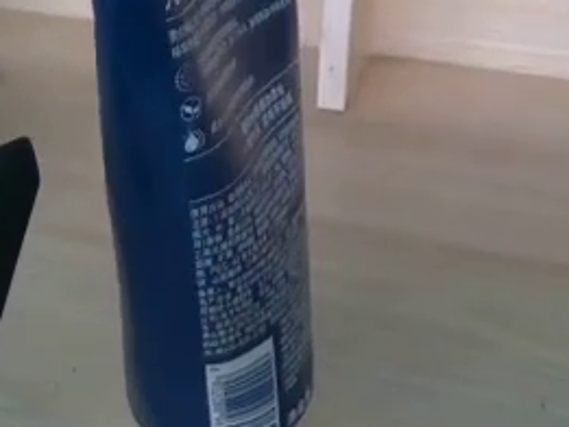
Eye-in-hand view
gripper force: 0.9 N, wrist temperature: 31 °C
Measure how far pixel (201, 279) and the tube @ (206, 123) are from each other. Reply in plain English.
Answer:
I'd say 3.8 centimeters.
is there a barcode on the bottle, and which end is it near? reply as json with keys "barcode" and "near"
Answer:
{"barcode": true, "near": "bottom"}
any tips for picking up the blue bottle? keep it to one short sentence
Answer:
grip it gently around the middle and keep it upright so it doesn't slip or tip over.
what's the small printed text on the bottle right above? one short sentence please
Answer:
the small printed text is right above the barcode.
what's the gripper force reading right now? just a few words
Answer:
it's 0.9 N
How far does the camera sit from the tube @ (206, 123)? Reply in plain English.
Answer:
It's roughly 14.1 centimeters from the lens.
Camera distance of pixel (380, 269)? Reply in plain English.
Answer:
Its depth is about 31.7 centimeters.
